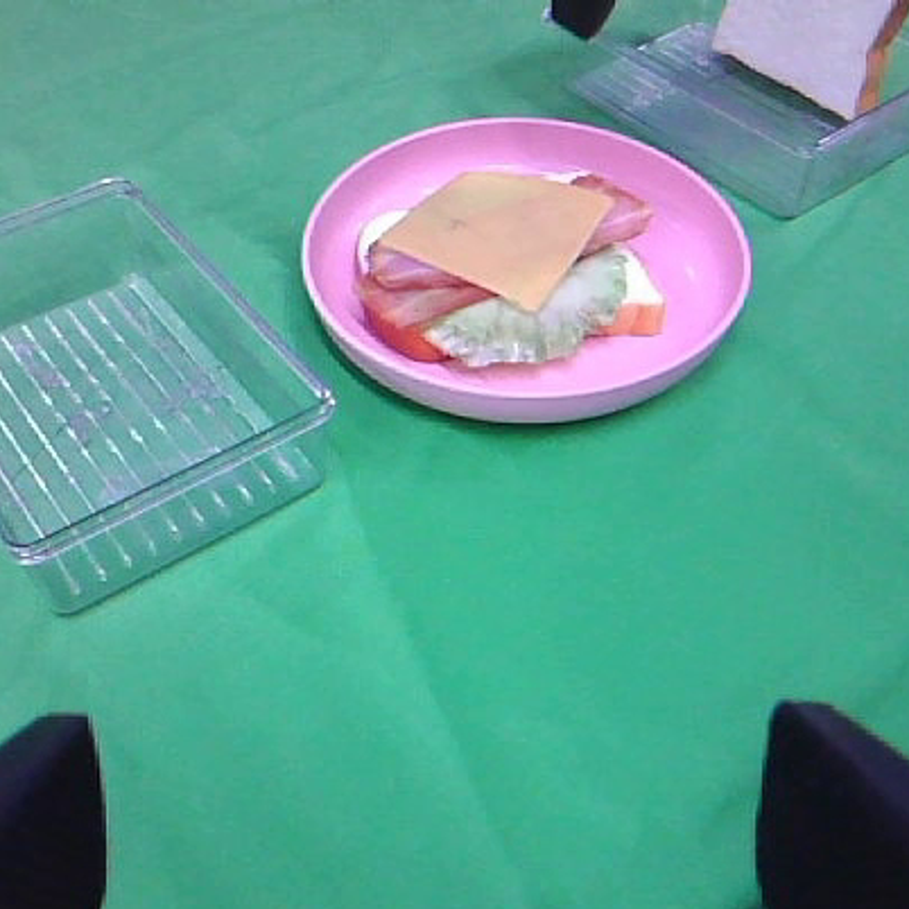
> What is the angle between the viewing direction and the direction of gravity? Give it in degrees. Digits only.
42
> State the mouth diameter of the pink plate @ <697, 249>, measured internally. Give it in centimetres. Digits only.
19.2
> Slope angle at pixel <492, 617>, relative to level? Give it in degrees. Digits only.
0
